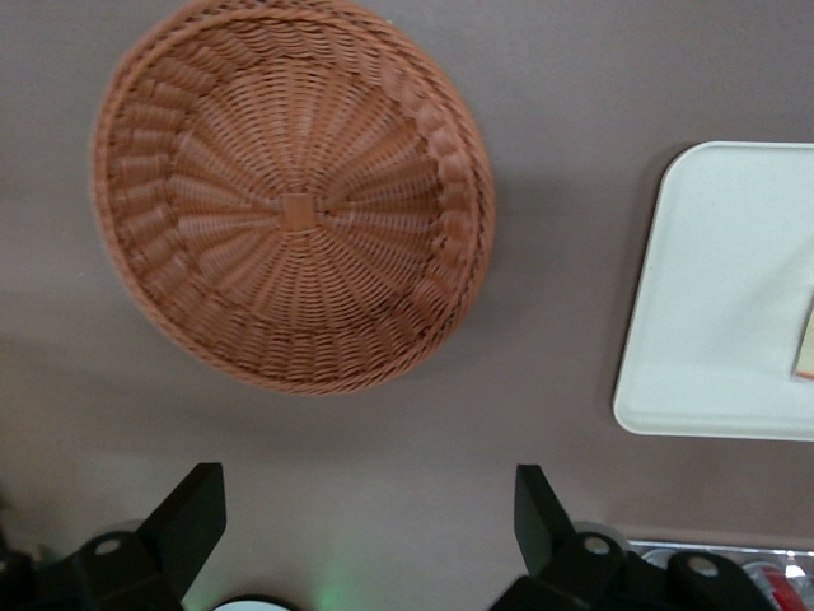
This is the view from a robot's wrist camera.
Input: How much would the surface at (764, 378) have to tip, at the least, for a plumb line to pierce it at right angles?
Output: 0°
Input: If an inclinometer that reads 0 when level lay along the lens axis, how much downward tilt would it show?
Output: 66°
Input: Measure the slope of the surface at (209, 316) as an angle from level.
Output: 55°
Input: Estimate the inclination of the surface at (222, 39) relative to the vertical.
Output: 31°
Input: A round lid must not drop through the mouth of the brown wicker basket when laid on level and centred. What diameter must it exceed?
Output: 10.8 inches
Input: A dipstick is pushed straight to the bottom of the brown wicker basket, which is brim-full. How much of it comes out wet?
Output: 1.9 inches
